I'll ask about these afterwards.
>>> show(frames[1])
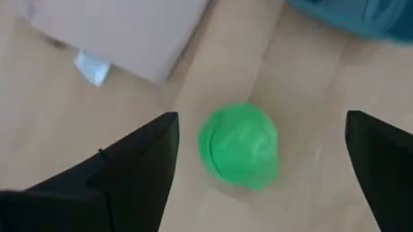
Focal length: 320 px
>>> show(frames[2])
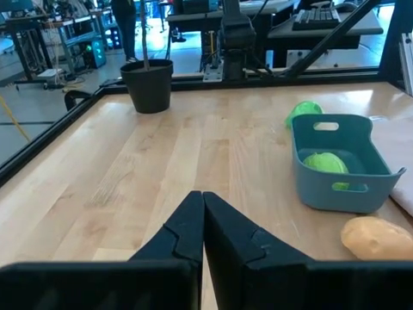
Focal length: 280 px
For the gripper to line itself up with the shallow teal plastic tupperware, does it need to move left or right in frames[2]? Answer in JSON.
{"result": "right"}
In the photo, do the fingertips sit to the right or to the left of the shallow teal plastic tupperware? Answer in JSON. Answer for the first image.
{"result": "left"}
